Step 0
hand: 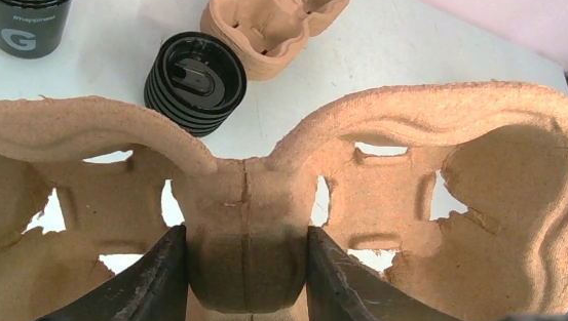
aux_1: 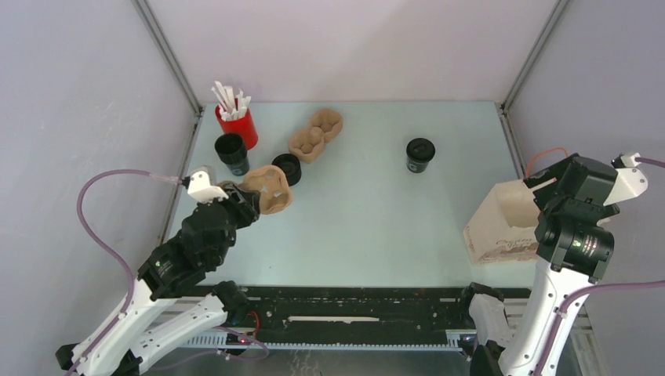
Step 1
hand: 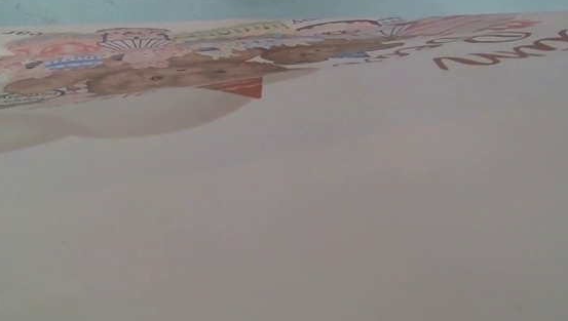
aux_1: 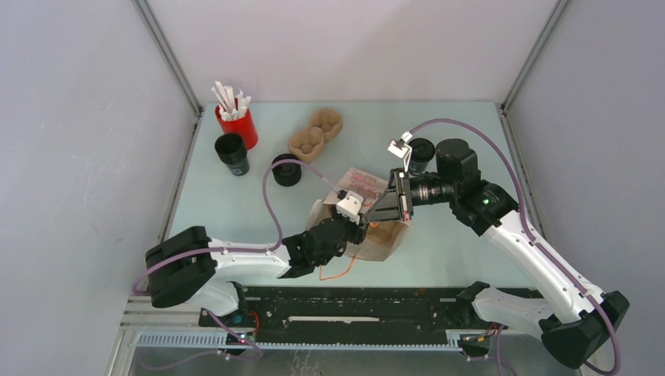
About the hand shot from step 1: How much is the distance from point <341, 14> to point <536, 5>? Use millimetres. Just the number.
193

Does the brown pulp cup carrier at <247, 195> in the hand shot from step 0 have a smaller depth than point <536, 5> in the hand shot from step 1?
yes

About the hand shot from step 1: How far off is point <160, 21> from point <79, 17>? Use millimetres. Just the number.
67

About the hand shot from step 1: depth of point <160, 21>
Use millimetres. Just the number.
369

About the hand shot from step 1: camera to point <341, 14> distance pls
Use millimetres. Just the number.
400

